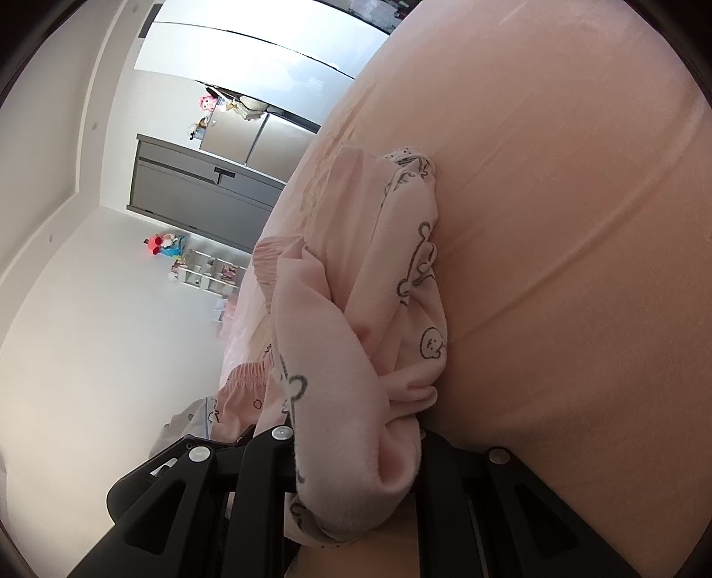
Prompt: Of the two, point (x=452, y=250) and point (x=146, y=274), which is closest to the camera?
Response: point (x=452, y=250)

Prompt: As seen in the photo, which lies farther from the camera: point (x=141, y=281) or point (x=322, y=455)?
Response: point (x=141, y=281)

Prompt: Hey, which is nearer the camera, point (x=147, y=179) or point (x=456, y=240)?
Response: point (x=456, y=240)

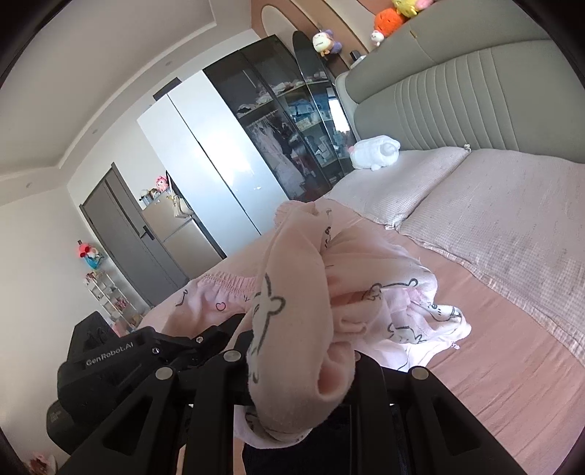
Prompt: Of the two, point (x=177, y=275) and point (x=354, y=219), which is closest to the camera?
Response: point (x=354, y=219)

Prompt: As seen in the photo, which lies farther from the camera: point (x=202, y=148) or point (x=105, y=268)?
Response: point (x=105, y=268)

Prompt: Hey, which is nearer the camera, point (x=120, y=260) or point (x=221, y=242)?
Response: point (x=221, y=242)

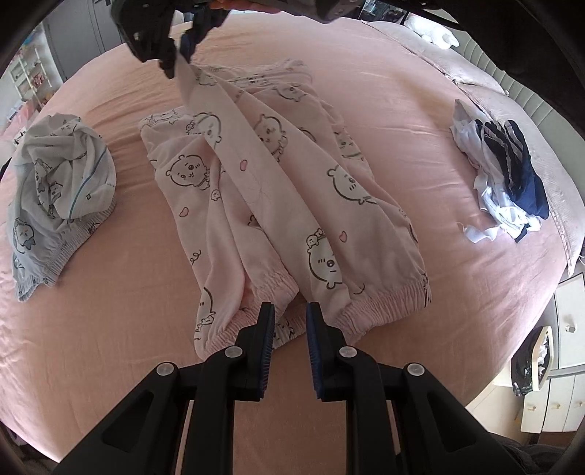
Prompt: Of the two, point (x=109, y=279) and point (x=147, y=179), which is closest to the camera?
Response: point (x=109, y=279)

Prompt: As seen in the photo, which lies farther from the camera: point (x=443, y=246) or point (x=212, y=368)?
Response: point (x=443, y=246)

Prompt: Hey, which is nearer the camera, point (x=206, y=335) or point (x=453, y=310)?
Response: point (x=206, y=335)

